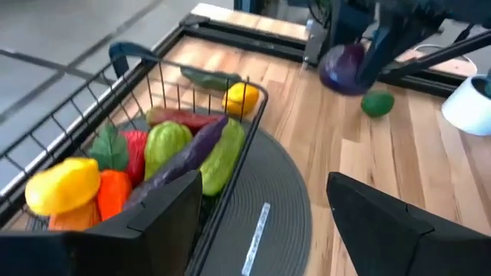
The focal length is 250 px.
How far forward of the tool tip is the orange pepper at (115, 190), along the tool axis?
14.9 cm
Whether the orange pepper at (115, 190) is to the gripper's right. True or false?
false
Along the gripper frame's vertical axis, how far is the orange pepper at (115, 190) from where the gripper points?
9.5 cm down
